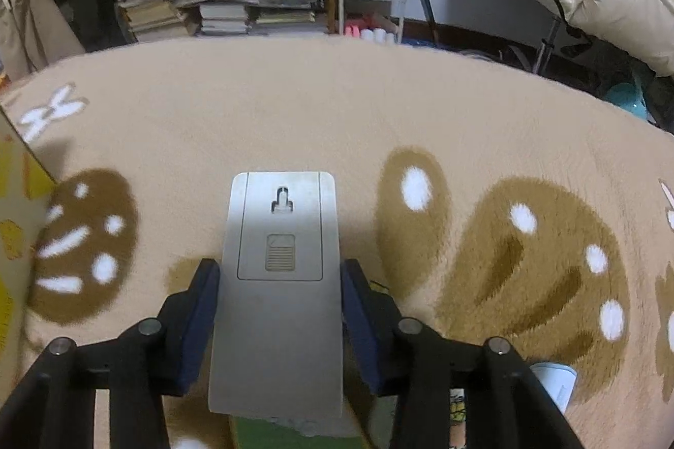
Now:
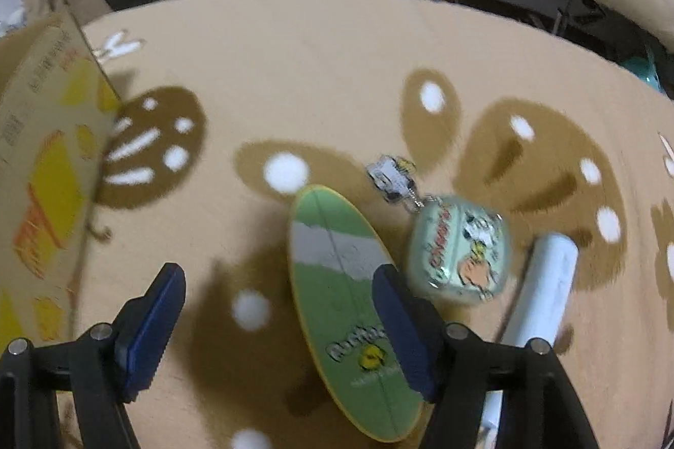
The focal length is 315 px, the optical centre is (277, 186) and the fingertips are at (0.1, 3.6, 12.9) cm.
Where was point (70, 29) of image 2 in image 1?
out of view
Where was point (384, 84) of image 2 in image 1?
[356, 171]
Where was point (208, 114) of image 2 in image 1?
[142, 211]
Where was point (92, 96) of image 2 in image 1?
[16, 183]
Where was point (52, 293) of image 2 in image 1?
out of view
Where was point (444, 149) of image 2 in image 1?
[427, 261]
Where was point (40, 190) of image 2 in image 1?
out of view
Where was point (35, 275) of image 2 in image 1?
out of view
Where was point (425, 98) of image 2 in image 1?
[407, 191]
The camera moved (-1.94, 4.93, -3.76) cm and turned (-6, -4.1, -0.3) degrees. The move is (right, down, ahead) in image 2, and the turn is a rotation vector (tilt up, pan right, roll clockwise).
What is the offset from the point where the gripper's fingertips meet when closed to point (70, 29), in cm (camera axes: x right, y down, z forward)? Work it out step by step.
Same point in image 1: out of view, so can't triangulate
Depth: about 16.4 cm
Right of the camera: about -14.4 cm
Down from the camera: about -11.0 cm
From the fingertips = (right, down, depth) - fingertips = (-14.4, -11.0, 16.4) - (0.1, 3.6, 12.9) = (-14.5, -14.6, 3.5) cm
If I closed now, would that point be between the fingertips? no
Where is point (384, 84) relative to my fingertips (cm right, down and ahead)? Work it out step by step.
Same point in image 1: (356, 171)
Lens distortion: too large to triangulate
Depth: about 21.7 cm
Right of the camera: about 8.0 cm
Down from the camera: about -7.7 cm
From the fingertips = (right, down, depth) - fingertips = (8.0, -7.7, 21.7) - (0.1, 3.6, 12.9) = (7.9, -11.3, 8.8) cm
If I closed now, would that point be between the fingertips? no
